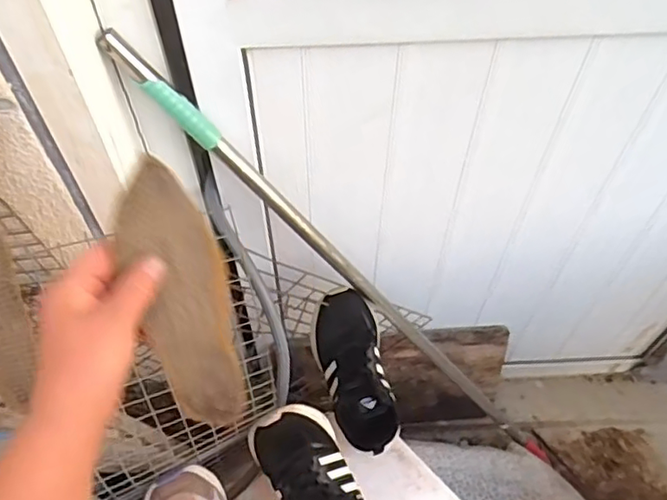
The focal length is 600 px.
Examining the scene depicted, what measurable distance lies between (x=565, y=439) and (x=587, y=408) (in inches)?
3.53

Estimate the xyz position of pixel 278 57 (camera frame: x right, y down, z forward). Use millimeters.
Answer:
(-57, -198, 618)

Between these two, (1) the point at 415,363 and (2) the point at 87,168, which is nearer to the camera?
(2) the point at 87,168

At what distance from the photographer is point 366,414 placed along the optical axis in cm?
82.1

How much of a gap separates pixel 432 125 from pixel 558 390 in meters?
0.882

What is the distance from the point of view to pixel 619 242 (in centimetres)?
94.2

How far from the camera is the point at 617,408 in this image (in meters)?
1.335

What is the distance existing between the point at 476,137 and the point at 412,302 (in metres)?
0.384

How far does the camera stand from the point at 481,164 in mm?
763

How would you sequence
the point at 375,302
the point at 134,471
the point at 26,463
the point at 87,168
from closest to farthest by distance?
the point at 26,463
the point at 87,168
the point at 134,471
the point at 375,302

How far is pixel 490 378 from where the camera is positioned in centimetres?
120.6

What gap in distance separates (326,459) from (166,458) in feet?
0.653

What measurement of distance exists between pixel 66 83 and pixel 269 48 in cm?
19.8

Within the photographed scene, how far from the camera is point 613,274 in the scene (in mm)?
1023

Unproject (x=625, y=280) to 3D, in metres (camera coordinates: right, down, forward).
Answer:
(0.504, 0.053, 1.046)

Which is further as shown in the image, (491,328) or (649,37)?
(491,328)

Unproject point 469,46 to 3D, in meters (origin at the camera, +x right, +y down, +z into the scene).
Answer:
(0.140, -0.210, 0.621)

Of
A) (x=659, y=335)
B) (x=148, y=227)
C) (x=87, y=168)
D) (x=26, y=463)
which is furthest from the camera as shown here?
(x=659, y=335)

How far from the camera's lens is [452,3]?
58.6cm

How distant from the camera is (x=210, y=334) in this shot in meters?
0.420

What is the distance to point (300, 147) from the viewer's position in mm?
731

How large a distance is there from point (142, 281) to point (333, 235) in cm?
52.7

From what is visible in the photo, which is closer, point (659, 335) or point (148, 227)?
point (148, 227)
